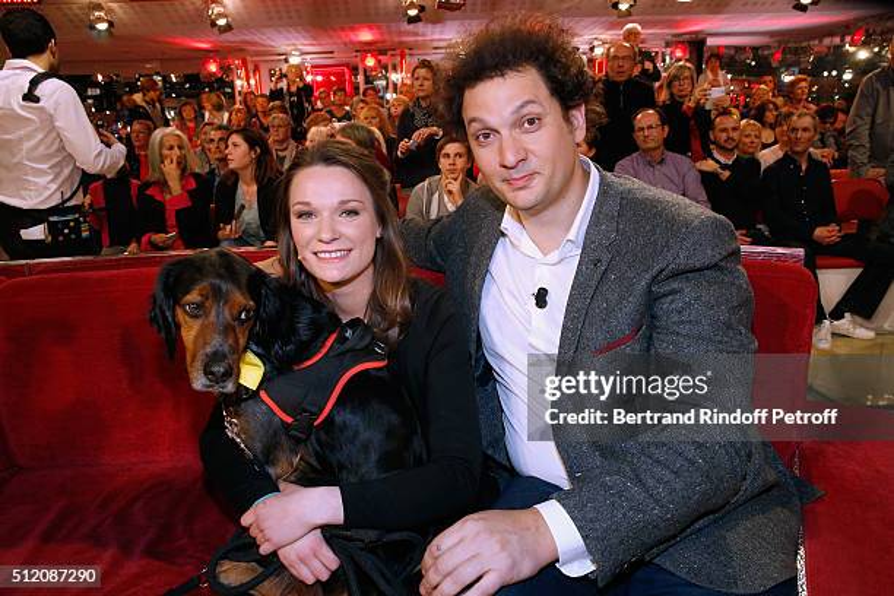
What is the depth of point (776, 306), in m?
1.89
